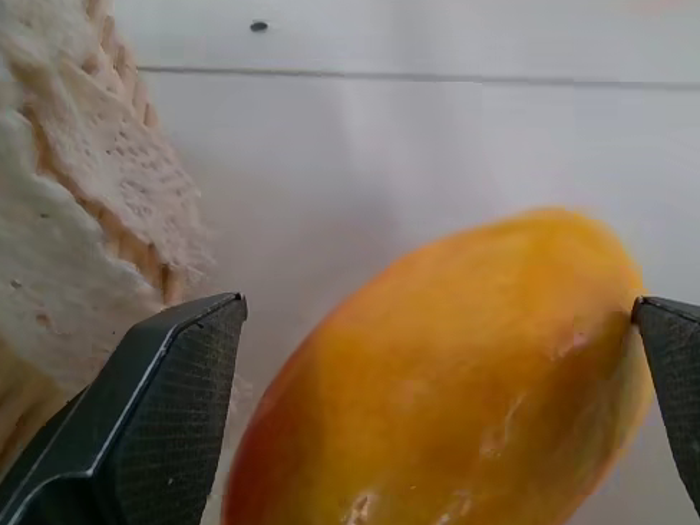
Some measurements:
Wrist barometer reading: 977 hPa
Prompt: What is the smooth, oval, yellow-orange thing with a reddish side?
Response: A mango, by the look of it

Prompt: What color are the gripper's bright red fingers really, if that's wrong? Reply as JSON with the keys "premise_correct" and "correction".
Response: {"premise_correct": false, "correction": "The gripper's fingers are black or dark grey, not bright red."}

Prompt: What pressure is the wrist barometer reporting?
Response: The wrist barometer is reporting 977 hPa.

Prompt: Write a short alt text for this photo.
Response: A robot gripper's dark jaws are open around a piece of fruit on a white surface, beside a cloth-lined woven basket.

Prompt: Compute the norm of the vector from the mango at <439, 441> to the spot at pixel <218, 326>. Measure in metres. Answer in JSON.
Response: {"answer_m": 0.036}

